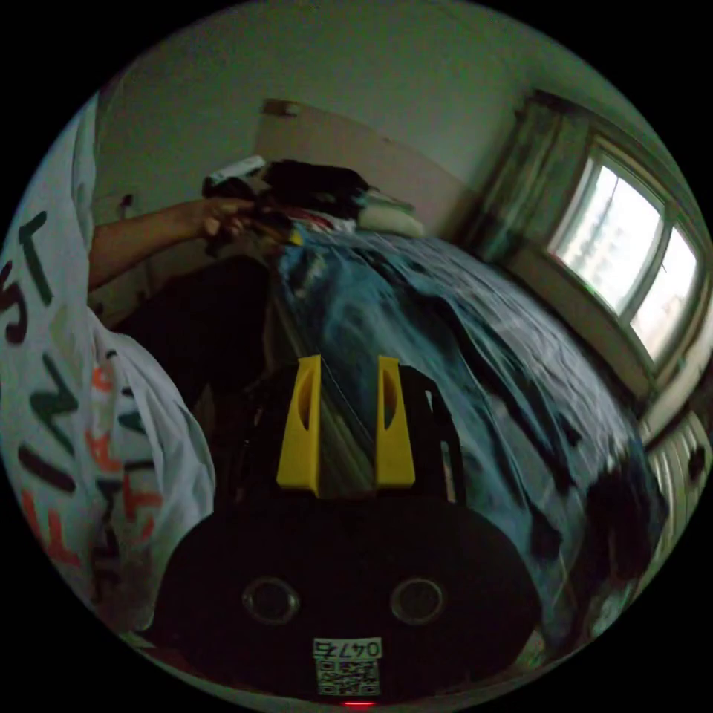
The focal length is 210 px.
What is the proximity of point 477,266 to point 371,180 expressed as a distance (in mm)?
1067

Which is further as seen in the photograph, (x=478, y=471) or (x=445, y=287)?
(x=445, y=287)

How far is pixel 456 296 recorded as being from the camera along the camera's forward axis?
72.8cm

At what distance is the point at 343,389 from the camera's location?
0.325 meters

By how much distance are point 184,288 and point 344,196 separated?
0.666 m

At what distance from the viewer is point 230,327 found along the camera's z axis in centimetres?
46.0

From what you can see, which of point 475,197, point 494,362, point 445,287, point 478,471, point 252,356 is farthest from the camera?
point 475,197

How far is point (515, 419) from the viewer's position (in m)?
0.384

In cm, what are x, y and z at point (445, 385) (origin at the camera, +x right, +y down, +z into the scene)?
(15.9, 4.5, 36.6)

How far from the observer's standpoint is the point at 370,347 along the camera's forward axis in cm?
36.5

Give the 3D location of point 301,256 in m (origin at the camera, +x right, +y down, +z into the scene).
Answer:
(-0.162, -0.291, 0.529)

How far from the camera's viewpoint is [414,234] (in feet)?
3.937

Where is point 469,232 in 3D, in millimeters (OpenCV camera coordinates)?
(1174, -1372, 1814)

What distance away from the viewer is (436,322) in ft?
1.546

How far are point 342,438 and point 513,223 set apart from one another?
8.355 ft

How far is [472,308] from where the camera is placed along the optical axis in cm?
70.9

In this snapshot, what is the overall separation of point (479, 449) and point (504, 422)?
0.442 ft

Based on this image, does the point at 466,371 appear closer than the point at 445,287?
Yes

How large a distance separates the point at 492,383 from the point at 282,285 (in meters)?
0.542

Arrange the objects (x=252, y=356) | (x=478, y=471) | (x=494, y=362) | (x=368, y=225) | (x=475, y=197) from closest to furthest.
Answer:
(x=478, y=471), (x=494, y=362), (x=252, y=356), (x=368, y=225), (x=475, y=197)

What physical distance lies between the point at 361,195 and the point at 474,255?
1.678 meters

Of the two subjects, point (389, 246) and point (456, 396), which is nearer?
point (456, 396)

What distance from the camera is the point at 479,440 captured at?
0.302 metres
